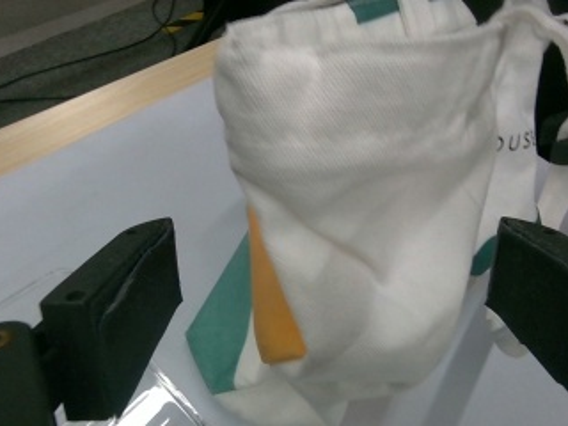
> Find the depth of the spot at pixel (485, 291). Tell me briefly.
In camera coordinates, the spot at pixel (485, 291) has a depth of 344 mm.
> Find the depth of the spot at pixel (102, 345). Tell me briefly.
In camera coordinates, the spot at pixel (102, 345) has a depth of 65 mm.
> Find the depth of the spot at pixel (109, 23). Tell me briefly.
In camera coordinates, the spot at pixel (109, 23) has a depth of 1422 mm.
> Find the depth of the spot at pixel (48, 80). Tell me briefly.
In camera coordinates, the spot at pixel (48, 80) has a depth of 1239 mm.
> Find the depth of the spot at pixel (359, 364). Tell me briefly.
In camera coordinates, the spot at pixel (359, 364) has a depth of 142 mm.
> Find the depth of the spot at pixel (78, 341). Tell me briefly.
In camera coordinates, the spot at pixel (78, 341) has a depth of 63 mm.
